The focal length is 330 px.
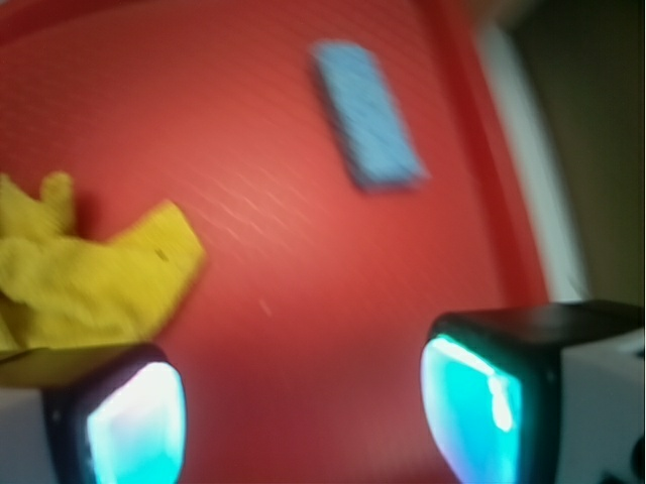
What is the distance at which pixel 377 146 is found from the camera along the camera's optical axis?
151mm

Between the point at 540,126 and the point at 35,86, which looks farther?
the point at 540,126

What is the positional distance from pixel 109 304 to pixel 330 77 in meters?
0.137

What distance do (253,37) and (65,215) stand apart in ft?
0.402

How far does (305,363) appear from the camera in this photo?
15.9cm

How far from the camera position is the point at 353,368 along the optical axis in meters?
0.162

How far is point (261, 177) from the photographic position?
0.161 m

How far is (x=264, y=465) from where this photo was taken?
154mm

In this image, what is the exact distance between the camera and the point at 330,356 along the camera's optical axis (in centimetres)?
16.1

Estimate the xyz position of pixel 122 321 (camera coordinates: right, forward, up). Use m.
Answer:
(-0.074, 0.130, -0.030)

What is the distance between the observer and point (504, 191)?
167 mm

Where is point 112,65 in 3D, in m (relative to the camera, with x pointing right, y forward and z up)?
(-0.094, 0.153, 0.088)

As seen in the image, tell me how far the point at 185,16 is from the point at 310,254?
135 mm

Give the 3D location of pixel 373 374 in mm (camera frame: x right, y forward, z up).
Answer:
(33, 163, -63)

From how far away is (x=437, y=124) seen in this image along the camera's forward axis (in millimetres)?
175

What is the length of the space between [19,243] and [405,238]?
6.58 inches

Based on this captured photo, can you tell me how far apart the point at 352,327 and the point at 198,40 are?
16.1 centimetres

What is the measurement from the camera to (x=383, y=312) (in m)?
0.166

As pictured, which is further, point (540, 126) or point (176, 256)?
point (540, 126)

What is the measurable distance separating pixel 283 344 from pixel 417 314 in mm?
69
